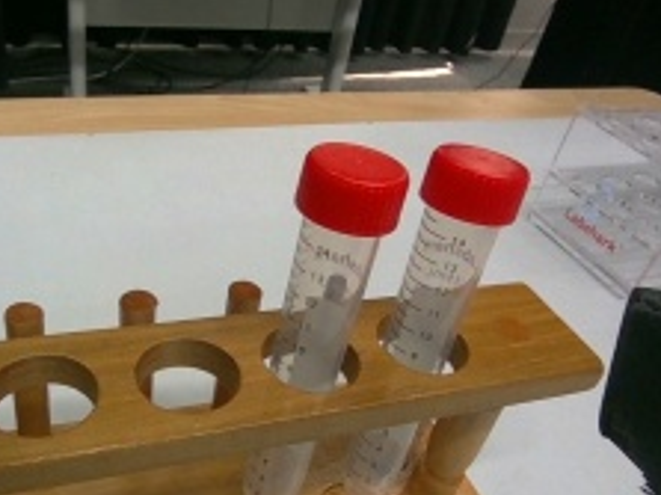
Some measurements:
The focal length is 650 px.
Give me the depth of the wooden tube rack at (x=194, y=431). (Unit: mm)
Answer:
124 mm.
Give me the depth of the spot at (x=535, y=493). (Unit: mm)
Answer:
241 mm.
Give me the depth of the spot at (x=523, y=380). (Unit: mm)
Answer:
160 mm.
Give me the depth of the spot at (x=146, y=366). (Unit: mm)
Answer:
140 mm.
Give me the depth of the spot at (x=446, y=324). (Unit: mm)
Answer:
154 mm.
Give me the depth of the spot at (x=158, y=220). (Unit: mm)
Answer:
328 mm.
